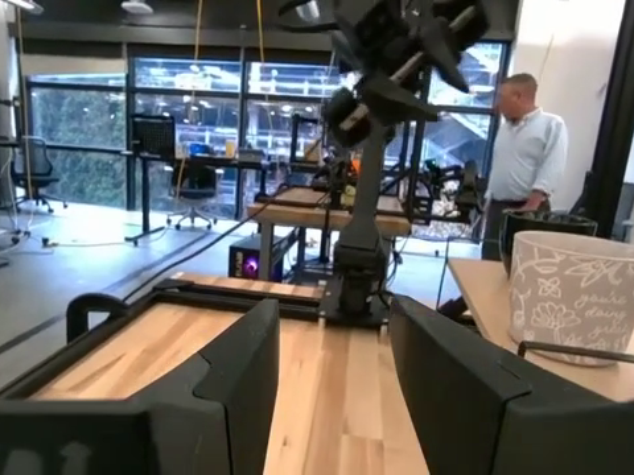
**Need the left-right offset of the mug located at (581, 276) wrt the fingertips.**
21.0 cm right

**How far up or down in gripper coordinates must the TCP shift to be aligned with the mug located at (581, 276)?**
8.0 cm down

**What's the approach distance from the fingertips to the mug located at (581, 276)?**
20.1 cm

